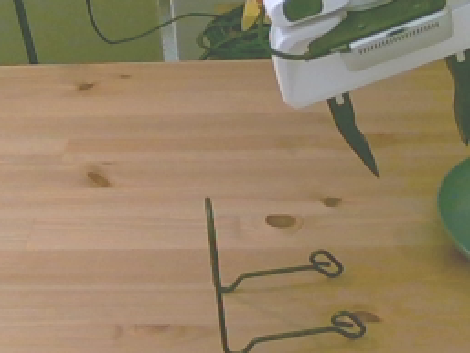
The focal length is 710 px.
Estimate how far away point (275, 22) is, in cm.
56.5
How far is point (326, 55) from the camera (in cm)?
59.5
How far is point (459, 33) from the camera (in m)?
0.59
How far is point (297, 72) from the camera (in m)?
0.60
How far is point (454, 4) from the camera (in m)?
0.58
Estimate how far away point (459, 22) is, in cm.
58.7
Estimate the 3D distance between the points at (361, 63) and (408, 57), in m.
0.04
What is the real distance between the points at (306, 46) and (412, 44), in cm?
8.9
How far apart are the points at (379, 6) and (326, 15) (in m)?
0.04
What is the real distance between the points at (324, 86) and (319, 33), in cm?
4.9
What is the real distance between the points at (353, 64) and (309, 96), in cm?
4.6
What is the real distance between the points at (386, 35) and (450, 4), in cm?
5.7
